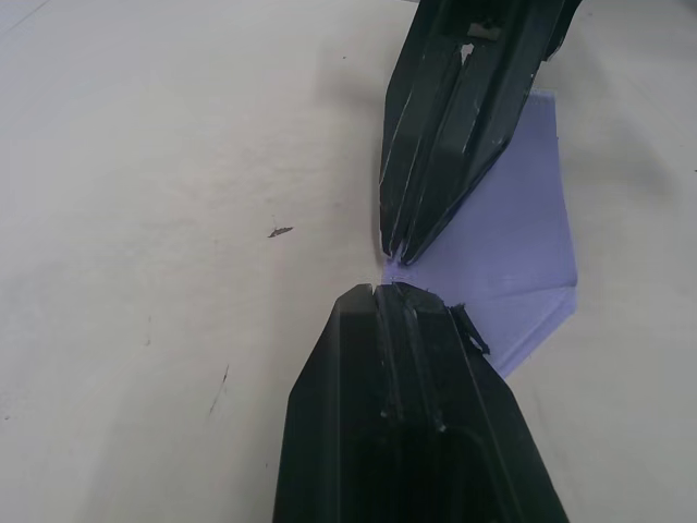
Next: the point at (640,508) or the paper at (524,251), which is closer to the camera? point at (640,508)
Length of the straight line joining the paper at (524,251) and the point at (384,293)? Answer in meters. A rough figure will do. 0.04
Say which is more distant from the camera: the point at (384,293) or the point at (609,170). point at (609,170)
I need to know which of the point at (485,221) and the point at (285,161) is farther from the camera. point at (285,161)
Depth to the point at (239,240), please. Answer in meters. A rough figure will do. 0.12
